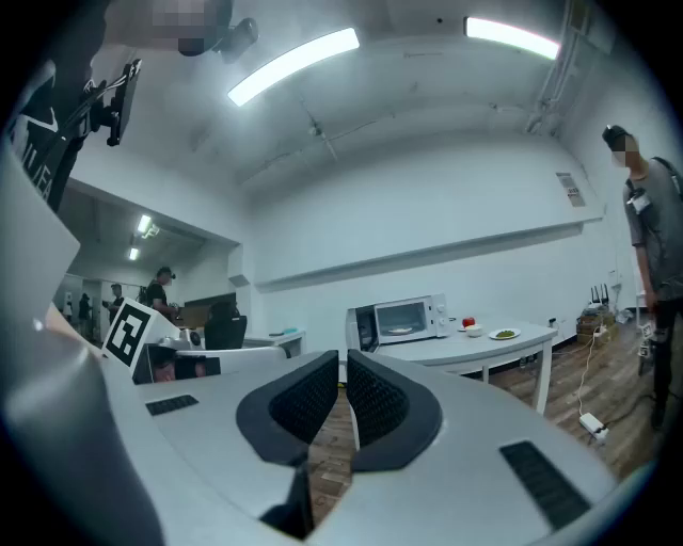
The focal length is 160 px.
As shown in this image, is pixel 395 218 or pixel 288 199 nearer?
pixel 395 218

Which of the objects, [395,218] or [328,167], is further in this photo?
[328,167]

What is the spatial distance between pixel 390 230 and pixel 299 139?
1.79 m

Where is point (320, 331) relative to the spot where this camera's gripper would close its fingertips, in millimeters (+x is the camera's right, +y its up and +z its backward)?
(-257, -691, -1811)

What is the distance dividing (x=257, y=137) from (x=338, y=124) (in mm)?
1113

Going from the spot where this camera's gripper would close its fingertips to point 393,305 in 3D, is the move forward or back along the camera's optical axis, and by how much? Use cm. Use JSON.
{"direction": "forward", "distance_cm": 80.6}

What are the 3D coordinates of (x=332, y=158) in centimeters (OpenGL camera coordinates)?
(-14.3, 165.9, -210.3)

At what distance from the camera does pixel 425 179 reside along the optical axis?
1.65 metres

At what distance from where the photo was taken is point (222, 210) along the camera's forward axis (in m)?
1.97

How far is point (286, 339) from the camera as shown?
5.358 ft

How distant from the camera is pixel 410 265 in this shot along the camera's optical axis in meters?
1.70

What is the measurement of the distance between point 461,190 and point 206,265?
4.45 m

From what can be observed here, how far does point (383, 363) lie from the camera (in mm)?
87

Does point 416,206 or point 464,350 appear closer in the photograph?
point 464,350

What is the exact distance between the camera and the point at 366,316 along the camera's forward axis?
0.80 metres

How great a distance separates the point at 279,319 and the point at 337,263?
118.4 centimetres

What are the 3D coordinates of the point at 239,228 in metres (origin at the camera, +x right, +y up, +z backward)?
(-1.607, 0.662, -2.253)

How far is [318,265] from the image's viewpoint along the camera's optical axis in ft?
6.39

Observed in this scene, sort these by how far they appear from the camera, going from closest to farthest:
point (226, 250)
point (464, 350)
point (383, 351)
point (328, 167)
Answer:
point (464, 350) → point (383, 351) → point (328, 167) → point (226, 250)

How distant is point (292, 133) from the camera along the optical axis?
5.748 ft

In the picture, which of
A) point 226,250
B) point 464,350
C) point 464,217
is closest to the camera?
point 464,350

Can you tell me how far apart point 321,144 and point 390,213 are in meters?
1.36

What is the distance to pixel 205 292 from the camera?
2.67 m

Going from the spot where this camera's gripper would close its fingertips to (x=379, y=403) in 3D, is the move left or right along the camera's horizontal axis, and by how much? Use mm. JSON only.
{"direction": "right", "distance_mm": 26}

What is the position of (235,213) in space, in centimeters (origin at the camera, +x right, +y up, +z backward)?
(-167.2, 89.6, -219.4)

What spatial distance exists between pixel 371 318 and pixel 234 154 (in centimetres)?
285.0

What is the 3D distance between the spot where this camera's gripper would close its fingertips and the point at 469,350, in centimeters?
73.5
